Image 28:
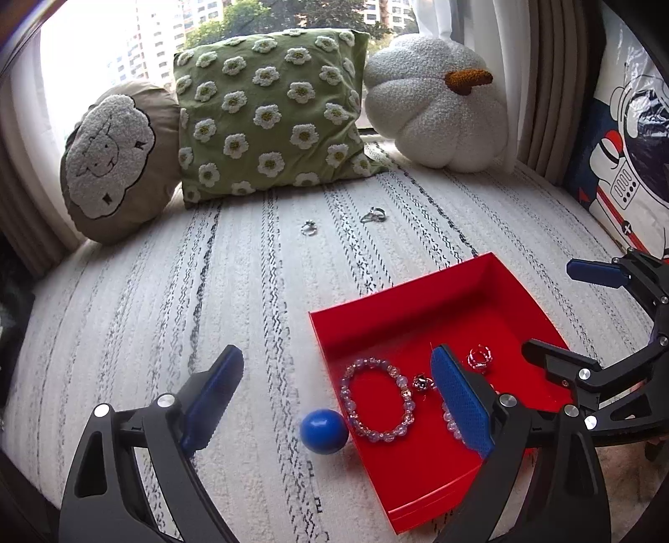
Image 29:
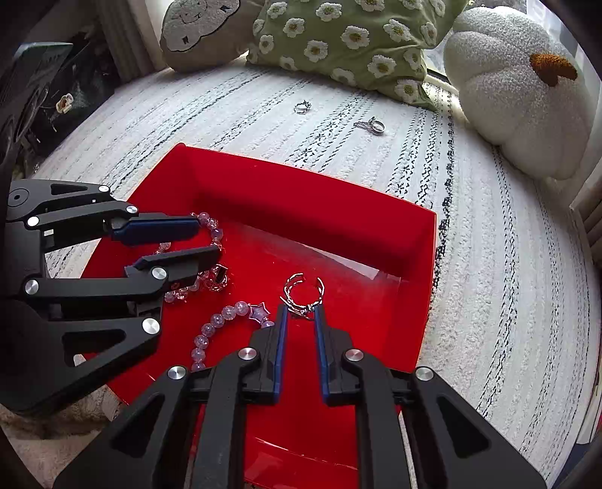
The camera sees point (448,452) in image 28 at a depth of 16 centimeters.
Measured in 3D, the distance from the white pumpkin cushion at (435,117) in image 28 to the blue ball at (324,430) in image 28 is 50 centimeters.
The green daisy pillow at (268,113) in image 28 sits 36 centimeters from the camera.
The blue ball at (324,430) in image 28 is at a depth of 15 centimeters.
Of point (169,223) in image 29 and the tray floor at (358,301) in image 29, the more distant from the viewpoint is the tray floor at (358,301) in image 29.
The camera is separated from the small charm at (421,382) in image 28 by 20 centimeters.
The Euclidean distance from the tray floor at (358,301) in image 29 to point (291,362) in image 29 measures 6 centimeters.
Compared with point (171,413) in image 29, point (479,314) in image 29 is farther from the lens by 10 centimeters.
